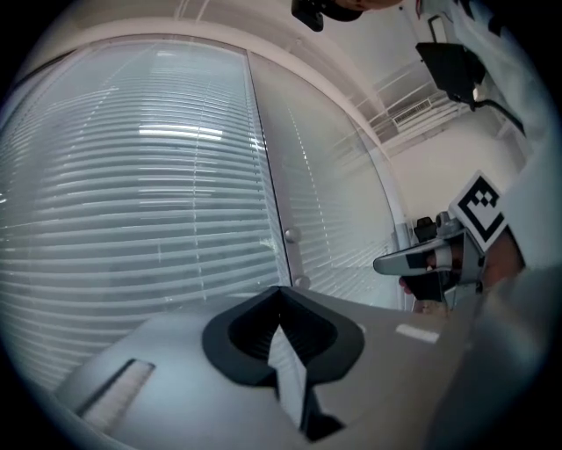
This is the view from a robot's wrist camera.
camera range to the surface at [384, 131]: 1.620 m.
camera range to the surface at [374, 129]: 1.680 m.
